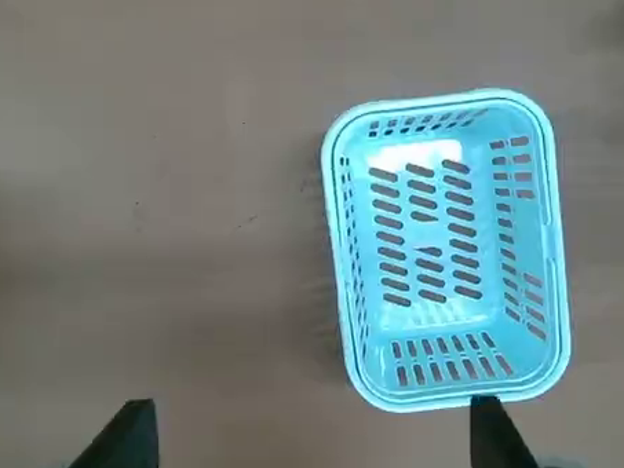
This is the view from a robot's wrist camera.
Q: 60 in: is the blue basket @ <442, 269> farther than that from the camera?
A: no
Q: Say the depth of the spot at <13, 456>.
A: It's 67.8 cm away.
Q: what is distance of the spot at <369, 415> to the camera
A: The depth is 63.6 cm.
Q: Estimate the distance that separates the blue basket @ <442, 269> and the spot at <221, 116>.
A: About 30.8 cm apart.
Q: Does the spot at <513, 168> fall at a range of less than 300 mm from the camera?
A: no
